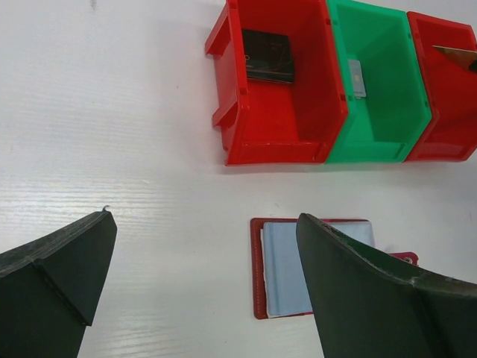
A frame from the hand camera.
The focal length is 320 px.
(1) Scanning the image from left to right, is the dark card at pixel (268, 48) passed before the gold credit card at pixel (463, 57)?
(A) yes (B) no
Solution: A
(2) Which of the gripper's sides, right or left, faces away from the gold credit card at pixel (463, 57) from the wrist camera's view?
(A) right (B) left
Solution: B
